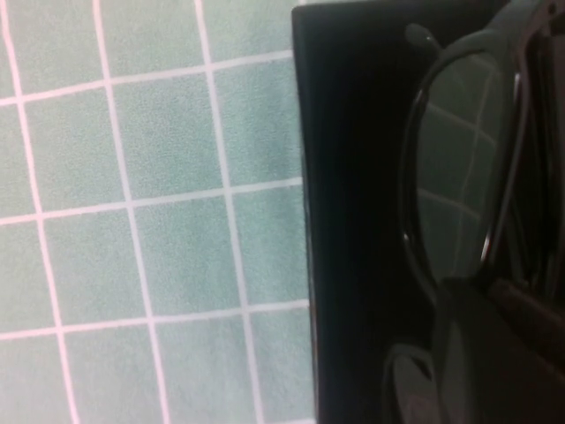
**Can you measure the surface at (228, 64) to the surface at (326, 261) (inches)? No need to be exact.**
Roughly 3 inches.

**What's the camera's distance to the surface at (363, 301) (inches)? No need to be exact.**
Its depth is about 8 inches.

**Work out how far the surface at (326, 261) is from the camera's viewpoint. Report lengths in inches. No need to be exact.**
Roughly 8 inches.

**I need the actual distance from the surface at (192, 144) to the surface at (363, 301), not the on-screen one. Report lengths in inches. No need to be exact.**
Just about 3 inches.

